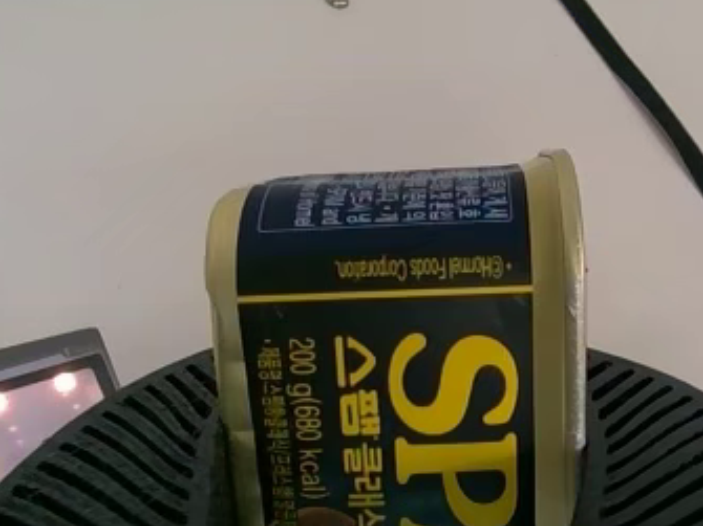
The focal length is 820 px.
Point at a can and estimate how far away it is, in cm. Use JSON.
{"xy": [401, 340], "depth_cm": 10.7}
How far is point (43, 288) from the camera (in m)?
0.32
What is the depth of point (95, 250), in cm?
34.0
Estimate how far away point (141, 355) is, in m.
0.33
